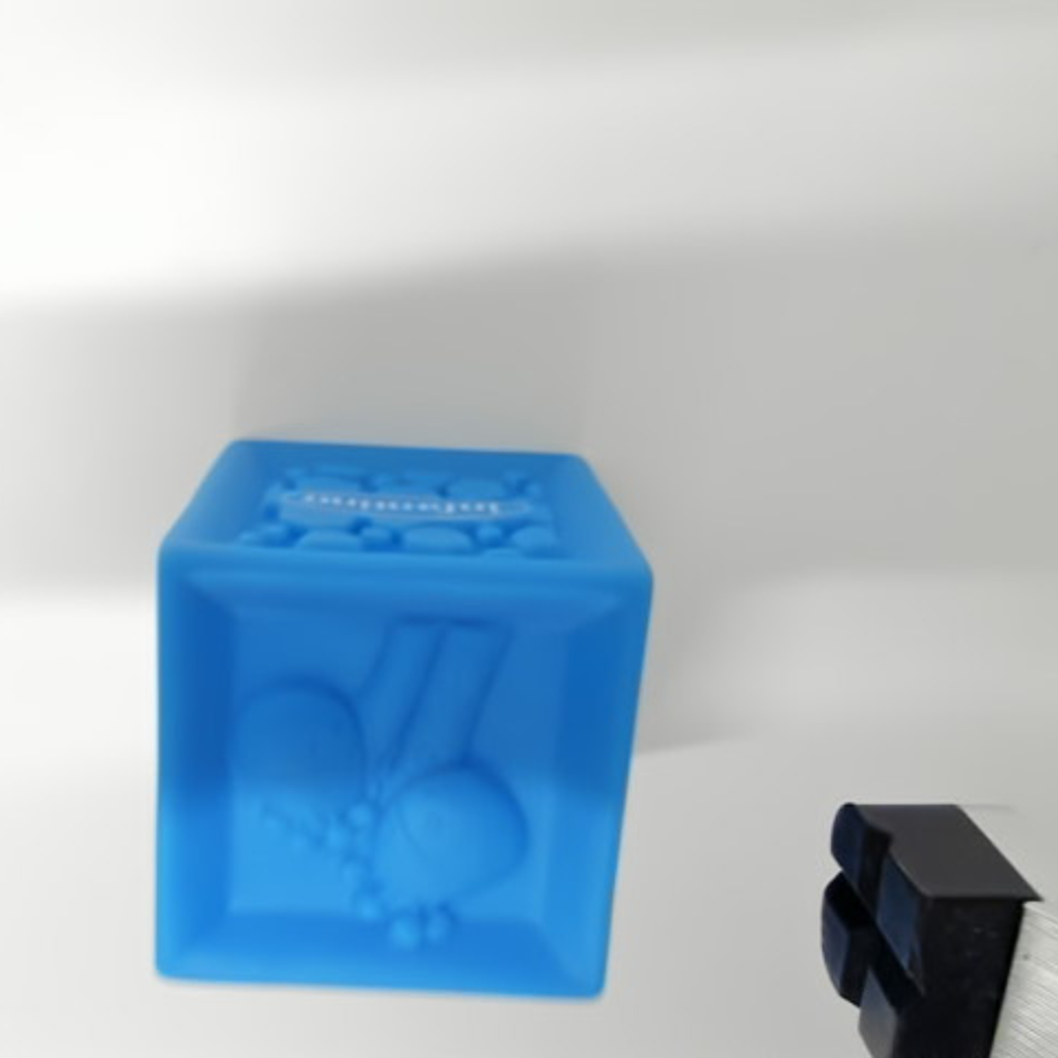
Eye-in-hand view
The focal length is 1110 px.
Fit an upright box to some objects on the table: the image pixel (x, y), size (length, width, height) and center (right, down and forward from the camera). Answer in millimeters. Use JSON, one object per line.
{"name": "blue rubber cube", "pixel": [400, 684], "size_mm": [53, 51, 51], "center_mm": [-17, 20, 146]}

